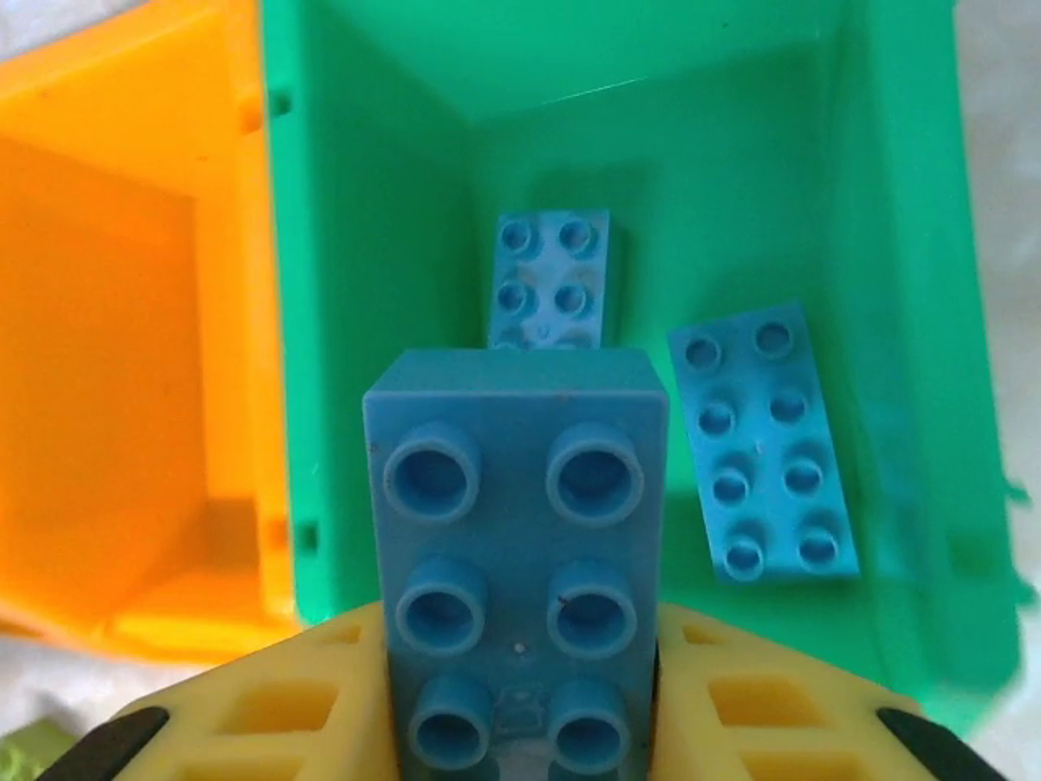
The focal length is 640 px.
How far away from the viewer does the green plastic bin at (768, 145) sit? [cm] 17 centimeters
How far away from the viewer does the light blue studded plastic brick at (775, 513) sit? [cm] 15 centimeters
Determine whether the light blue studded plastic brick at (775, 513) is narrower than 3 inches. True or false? true
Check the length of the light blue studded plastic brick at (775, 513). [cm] 6 centimeters
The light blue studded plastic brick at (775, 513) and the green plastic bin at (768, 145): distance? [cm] 9 centimeters
